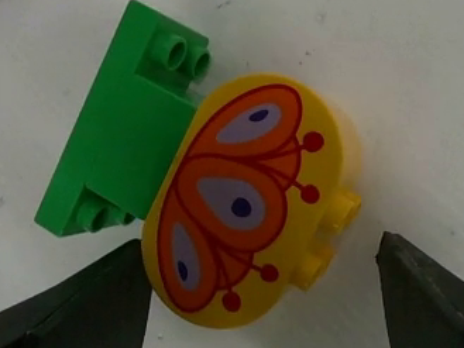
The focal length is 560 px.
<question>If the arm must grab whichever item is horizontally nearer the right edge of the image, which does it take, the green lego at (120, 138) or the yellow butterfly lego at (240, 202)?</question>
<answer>The yellow butterfly lego.</answer>
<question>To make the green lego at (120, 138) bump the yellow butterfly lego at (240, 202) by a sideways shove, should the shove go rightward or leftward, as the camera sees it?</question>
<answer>Rightward.</answer>
